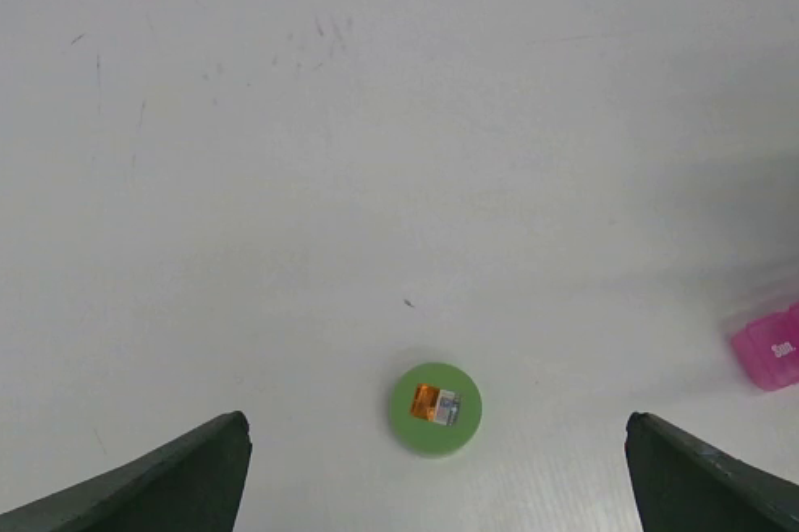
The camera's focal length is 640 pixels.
<question>How far must the fingertips go to be at the green bottle cap? Reply in plain English.</question>
<answer>Straight-line range from the fingertips to the green bottle cap: 18.4 centimetres.</answer>
